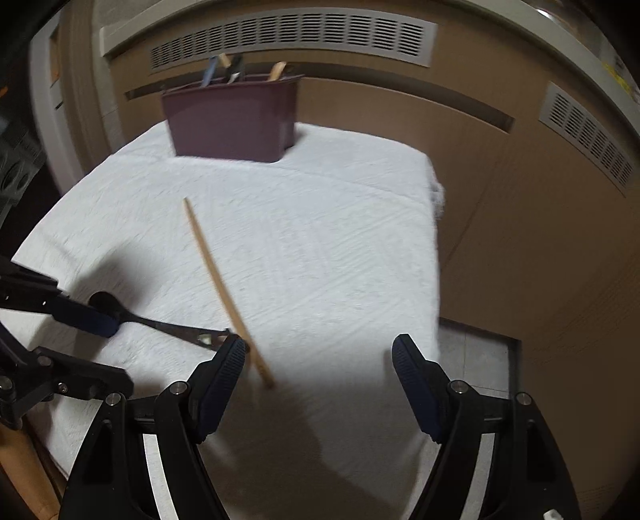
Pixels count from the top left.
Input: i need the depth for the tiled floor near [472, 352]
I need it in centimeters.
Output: 66.4 cm or so.
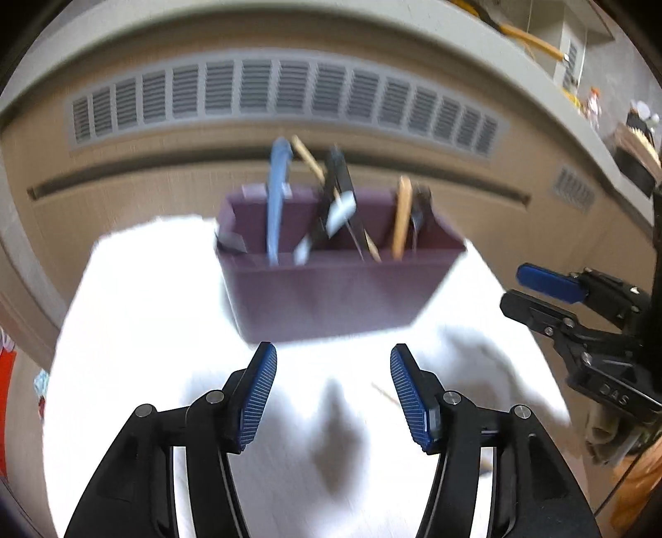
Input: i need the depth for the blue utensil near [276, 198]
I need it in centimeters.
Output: 18.5 cm or so.
